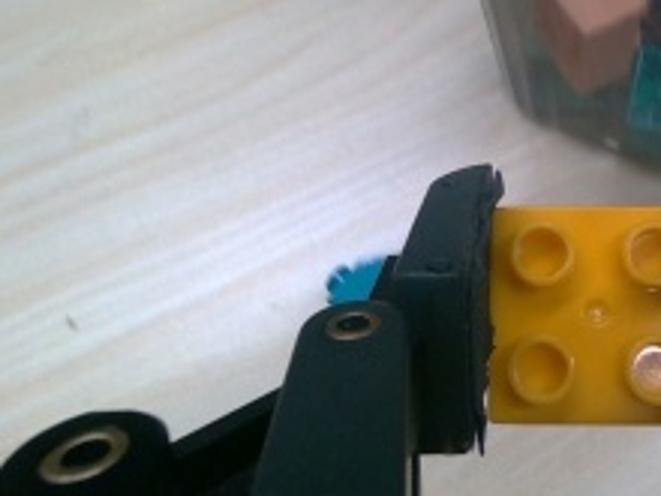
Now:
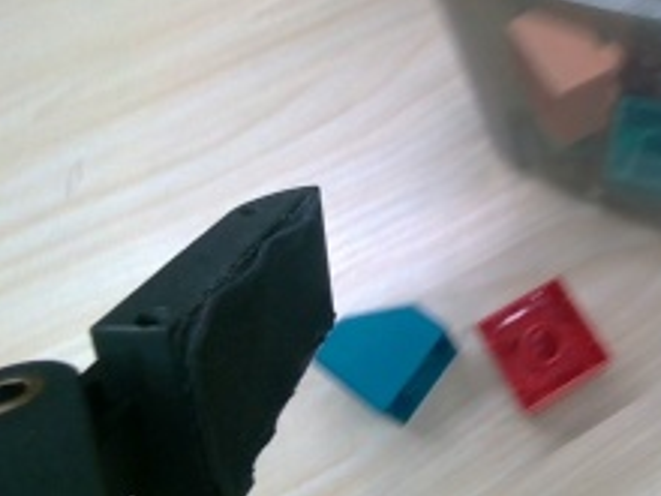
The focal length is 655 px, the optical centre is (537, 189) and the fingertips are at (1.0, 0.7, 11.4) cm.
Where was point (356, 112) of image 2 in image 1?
[369, 62]
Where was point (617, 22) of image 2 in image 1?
out of view
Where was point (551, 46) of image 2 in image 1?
out of view
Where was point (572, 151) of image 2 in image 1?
[593, 100]
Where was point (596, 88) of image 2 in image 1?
[624, 29]
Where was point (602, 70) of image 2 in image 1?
[630, 10]
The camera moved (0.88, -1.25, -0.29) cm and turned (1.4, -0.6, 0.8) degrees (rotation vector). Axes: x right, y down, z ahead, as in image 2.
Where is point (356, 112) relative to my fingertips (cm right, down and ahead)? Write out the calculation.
Same point in image 1: (369, 62)
Lens distortion: small
With the camera's turn undone = (369, 62) rotated by (-1.4, 0.6, -0.8) degrees = (375, 81)
Disparity in y = 81 − 112 = -31 px
Pixels from centre = 81 − 189 = -108 px
Depth = (focal length × move down − pixels from centre × move ahead) ÷ disparity = (655 × (-1.25) − (-108) × (-0.29)) ÷ (-31) = (-818.75 − 31.32) ÷ (-31) = -850.07 ÷ (-31) = 27.4 cm
Right of the camera = (x − centre x) × depth ÷ focal length = (356 − 537) × 27.4 ÷ 655 = -7.6 cm
Down from the camera = (y − centre y) × depth ÷ focal length = (112 − 189) × 27.4 ÷ 655 = -3.2 cm
From the fingertips = (right, down, depth) − fingertips = (-7.6, -3.2, 27.4) − (1.0, 0.7, 11.4) = (-8.6, -3.9, 16.0) cm
Between the fingers? no
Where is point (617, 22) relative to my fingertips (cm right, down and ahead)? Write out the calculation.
Same point in image 1: out of view, so can't triangulate
Depth by eye ≈ 12.6 cm
Right of the camera = (x − centre x) × depth ÷ focal length = (617 − 537) × 12.6 ÷ 655 = 1.5 cm
Down from the camera = (y − centre y) × depth ÷ focal length = (22 − 189) × 12.6 ÷ 655 = -3.2 cm
From the fingertips = (right, down, depth) − fingertips = (1.5, -3.2, 12.6) − (1.0, 0.7, 11.4) = (0.5, -3.9, 1.2) cm
Between the fingers? no
